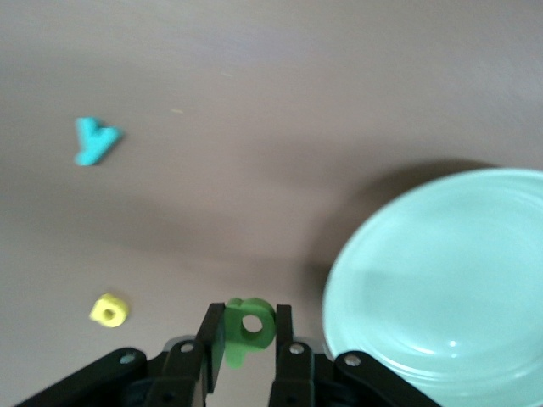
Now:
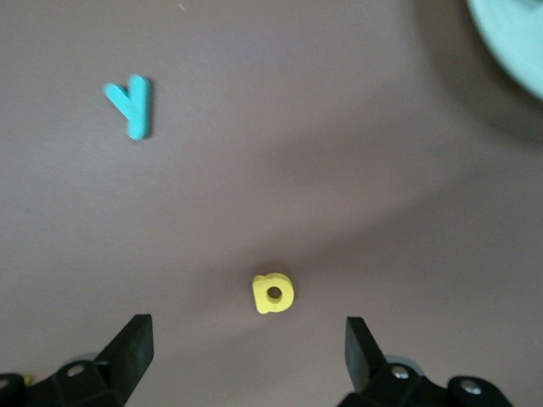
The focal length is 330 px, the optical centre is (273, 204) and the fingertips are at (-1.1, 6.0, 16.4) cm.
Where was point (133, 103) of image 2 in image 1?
[97, 141]
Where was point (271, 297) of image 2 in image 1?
[105, 314]
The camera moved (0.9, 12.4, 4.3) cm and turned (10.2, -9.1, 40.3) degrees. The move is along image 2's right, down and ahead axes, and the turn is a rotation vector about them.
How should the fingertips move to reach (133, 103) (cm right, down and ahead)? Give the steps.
In image 1: (97, 141)
Lens distortion: small
Without the rotation = (97, 141) rotated by (-10.2, 9.1, -40.3) degrees = (174, 302)
Disparity in y = 302 − 103 = 199 px
Pixels from centre = 302 − 204 = 98 px
Depth = (focal length × move down − pixels from centre × move ahead) ÷ disparity = (330 × 12.4 − 98 × 4.3) ÷ 199 = (4092 − 421.4) ÷ 199 = 3670.6 ÷ 199 = 18.4 cm
Right of the camera = (x − centre x) × depth ÷ focal length = (133 − 273) × 18.4 ÷ 330 = -7.8 cm
Down from the camera = (y − centre y) × depth ÷ focal length = (103 − 204) × 18.4 ÷ 330 = -5.6 cm
Offset = (right, down, depth) − fingertips = (-7.8, -5.6, 18.4) − (-1.1, 6.0, 16.4) = (-6.7, -11.6, 2.0) cm
Is that point where the fingertips would close? no
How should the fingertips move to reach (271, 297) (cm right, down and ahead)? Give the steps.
In image 1: (105, 314)
Lens distortion: small
Without the rotation = (105, 314) rotated by (-10.2, 9.1, -40.3) degrees = (284, 446)
Disparity in y = 446 − 297 = 149 px
Pixels from centre = 446 − 204 = 242 px
Depth = (focal length × move down − pixels from centre × move ahead) ÷ disparity = (330 × 12.4 − 242 × 4.3) ÷ 149 = (4092 − 1040.6) ÷ 149 = 3051.4 ÷ 149 = 20.5 cm
Right of the camera = (x − centre x) × depth ÷ focal length = (271 − 273) × 20.5 ÷ 330 = -0.1 cm
Down from the camera = (y − centre y) × depth ÷ focal length = (297 − 204) × 20.5 ÷ 330 = 5.8 cm
Offset = (right, down, depth) − fingertips = (-0.1, 5.8, 20.5) − (-1.1, 6.0, 16.4) = (1.0, -0.2, 4.1) cm
Is that point where the fingertips would close? no
